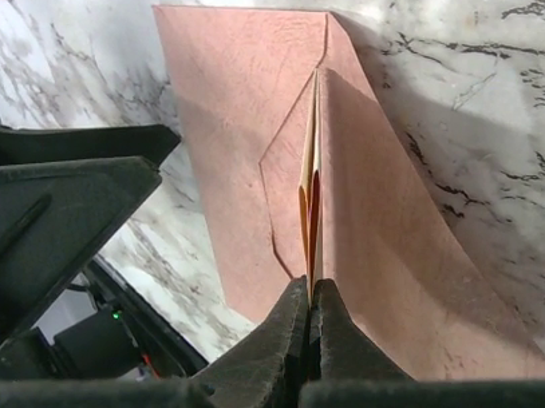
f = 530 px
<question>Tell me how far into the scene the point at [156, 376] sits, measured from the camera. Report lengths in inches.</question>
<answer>19.2 in</answer>
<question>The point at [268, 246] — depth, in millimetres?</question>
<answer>240 mm</answer>
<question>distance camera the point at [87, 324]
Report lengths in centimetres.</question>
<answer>47.7 cm</answer>
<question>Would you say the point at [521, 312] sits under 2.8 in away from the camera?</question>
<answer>no</answer>
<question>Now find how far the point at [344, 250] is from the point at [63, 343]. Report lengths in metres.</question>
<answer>0.367 m</answer>
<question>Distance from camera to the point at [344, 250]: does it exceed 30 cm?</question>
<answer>no</answer>
